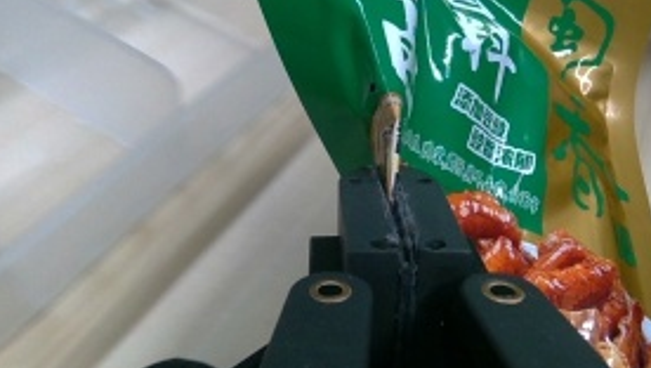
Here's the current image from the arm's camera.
> The point at 390,152 and the point at 74,265: which one is nearer to the camera?
A: the point at 74,265 B: the point at 390,152
B
> Estimate the camera's range to the point at 390,46.
A: 113 mm B: 215 mm
A
> Taking 100 mm as the threshold, is the point at 93,263 beyond it from the camera?
A: Yes B: No
A
> Give the depth of the point at 612,163 relative to the camera.
A: 155 mm B: 101 mm C: 363 mm D: 237 mm
A
